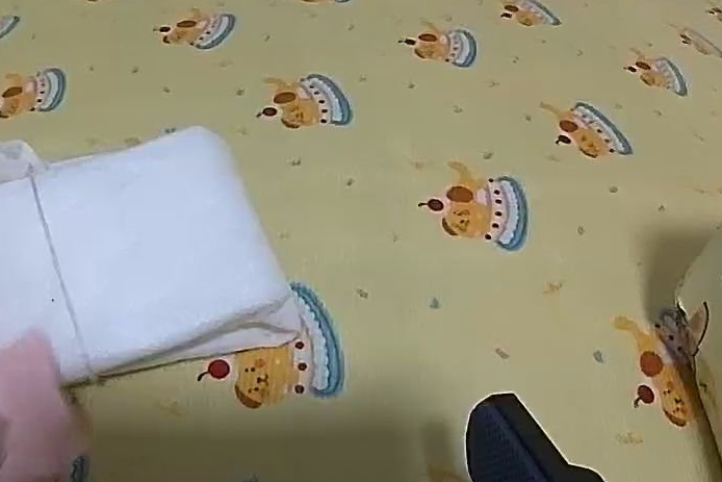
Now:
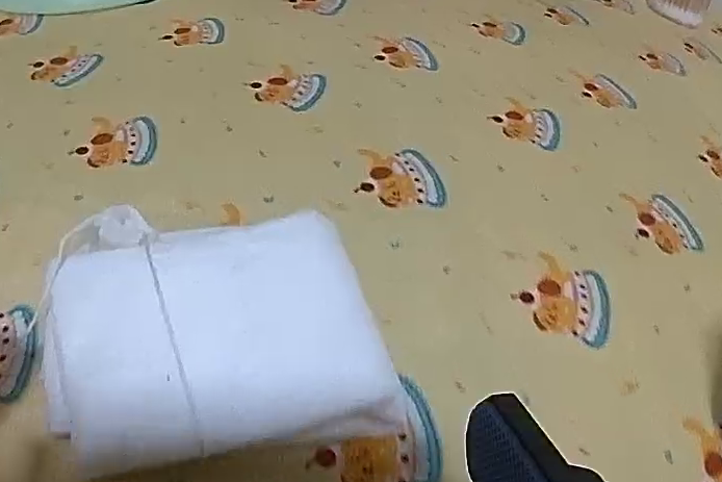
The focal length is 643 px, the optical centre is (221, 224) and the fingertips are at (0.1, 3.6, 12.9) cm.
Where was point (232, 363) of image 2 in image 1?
[116, 282]
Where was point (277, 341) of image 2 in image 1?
[159, 254]
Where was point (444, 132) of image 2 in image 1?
[354, 57]
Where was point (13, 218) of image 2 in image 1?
out of view
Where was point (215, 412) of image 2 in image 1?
[101, 331]
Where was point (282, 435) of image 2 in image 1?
[171, 349]
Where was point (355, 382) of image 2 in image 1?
[244, 292]
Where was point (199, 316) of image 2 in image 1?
[82, 239]
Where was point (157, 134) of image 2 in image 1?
[66, 82]
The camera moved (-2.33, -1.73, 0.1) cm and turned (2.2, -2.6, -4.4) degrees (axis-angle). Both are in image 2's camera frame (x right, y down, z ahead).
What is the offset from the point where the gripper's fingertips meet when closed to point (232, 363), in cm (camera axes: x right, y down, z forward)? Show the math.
Same point in image 1: (116, 282)
Lens distortion: small
With the camera's turn undone = (116, 282) rotated by (-2.2, 2.6, 4.4) degrees = (140, 299)
Parallax in x = 140 − 232 = -92 px
Pixels from centre = 140 − 221 = -81 px
Depth = (focal length × move right − pixels from centre × move ahead) ÷ parallax = (643 × (-2.33) − (-81) × 0.1) ÷ (-92) = (-1498.19 − (-8.1)) ÷ (-92) = -1490.09 ÷ (-92) = 16.2 cm
Right of the camera = (x − centre x) × depth ÷ focal length = (232 − 221) × 16.2 ÷ 643 = 0.3 cm
Down from the camera = (y − centre y) × depth ÷ focal length = (363 − 224) × 16.2 ÷ 643 = 3.5 cm
Offset = (right, down, depth) − fingertips = (0.3, 3.5, 16.2) − (0.1, 3.6, 12.9) = (0.2, -0.1, 3.3) cm
Between the fingers? no
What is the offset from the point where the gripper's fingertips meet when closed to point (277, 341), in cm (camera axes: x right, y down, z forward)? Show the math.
Same point in image 1: (159, 254)
Lens distortion: small
With the camera's turn undone = (159, 254) rotated by (-2.2, 2.6, 4.4) degrees = (185, 275)
Parallax in x = 185 − 277 = -92 px
Pixels from centre = 185 − 221 = -36 px
Depth = (focal length × move right − pixels from centre × move ahead) ÷ parallax = (643 × (-2.33) − (-36) × 0.1) ÷ (-92) = (-1498.19 − (-3.6)) ÷ (-92) = -1494.59 ÷ (-92) = 16.2 cm
Right of the camera = (x − centre x) × depth ÷ focal length = (277 − 221) × 16.2 ÷ 643 = 1.4 cm
Down from the camera = (y − centre y) × depth ÷ focal length = (341 − 224) × 16.2 ÷ 643 = 2.9 cm
Offset = (right, down, depth) − fingertips = (1.4, 2.9, 16.2) − (0.1, 3.6, 12.9) = (1.3, -0.7, 3.3) cm
Between the fingers? no
